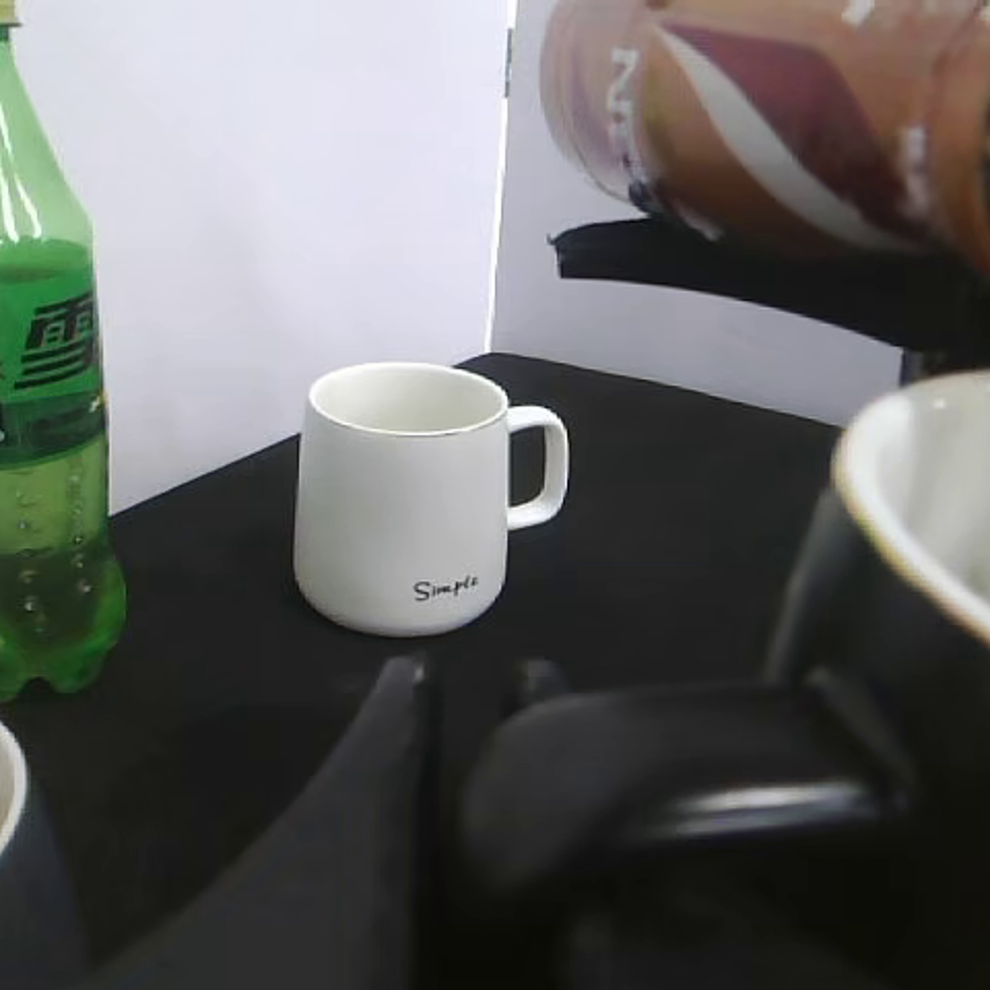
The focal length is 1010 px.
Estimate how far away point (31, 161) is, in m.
0.307
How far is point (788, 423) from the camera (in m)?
0.653
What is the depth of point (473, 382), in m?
0.442
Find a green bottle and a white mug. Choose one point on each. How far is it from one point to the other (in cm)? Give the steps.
Green bottle: at (9, 361), depth ~ 30.8 cm
White mug: at (415, 498), depth ~ 39.0 cm
Offset in the image plane ~ 12.8 cm
Depth offset = 39.0 - 30.8 = 8.2 cm
Straight-line distance = sqrt(offset in the image plane**2 + depth offset**2) = sqrt(12.8**2 + 8.2**2) = 15.2 cm
